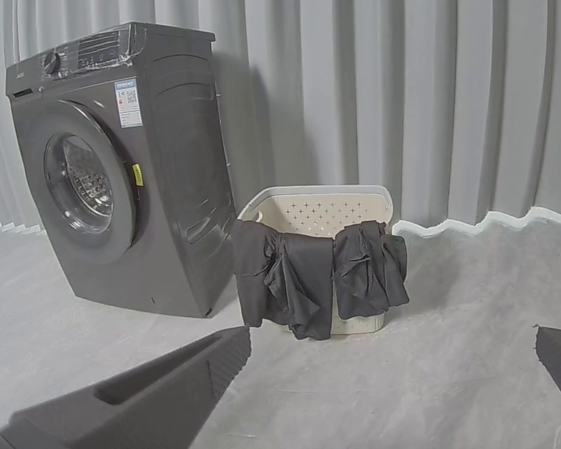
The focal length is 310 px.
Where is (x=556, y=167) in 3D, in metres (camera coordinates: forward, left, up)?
(0.966, -1.175, 0.216)

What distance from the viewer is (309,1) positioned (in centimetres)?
97.0

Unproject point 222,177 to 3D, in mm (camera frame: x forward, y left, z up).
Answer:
(1120, 206, 159)

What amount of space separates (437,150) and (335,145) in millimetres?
400

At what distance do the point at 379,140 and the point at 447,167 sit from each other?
1.063 ft

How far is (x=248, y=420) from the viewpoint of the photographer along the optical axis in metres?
0.680

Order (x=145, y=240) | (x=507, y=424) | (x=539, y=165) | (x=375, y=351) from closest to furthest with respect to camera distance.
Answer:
(x=507, y=424) → (x=375, y=351) → (x=145, y=240) → (x=539, y=165)

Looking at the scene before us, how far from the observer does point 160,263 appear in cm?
92.0

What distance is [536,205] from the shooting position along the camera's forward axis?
1.100 metres

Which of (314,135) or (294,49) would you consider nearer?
(294,49)

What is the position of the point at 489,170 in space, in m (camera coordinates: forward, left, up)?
(1.049, -0.839, 0.207)

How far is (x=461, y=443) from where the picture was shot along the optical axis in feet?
1.628

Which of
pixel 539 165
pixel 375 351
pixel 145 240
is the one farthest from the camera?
pixel 539 165

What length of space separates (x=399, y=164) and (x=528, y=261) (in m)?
0.638

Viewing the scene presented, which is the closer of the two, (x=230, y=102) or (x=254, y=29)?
(x=254, y=29)

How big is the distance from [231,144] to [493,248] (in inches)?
43.98

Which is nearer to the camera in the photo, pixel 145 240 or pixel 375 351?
pixel 375 351

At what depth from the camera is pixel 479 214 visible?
113.0 centimetres

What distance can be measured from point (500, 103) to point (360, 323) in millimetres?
982

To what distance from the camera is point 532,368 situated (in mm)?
563

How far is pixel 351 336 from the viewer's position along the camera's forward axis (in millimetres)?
835

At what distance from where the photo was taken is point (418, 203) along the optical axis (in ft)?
3.911

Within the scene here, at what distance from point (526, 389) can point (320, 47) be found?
1.227 meters
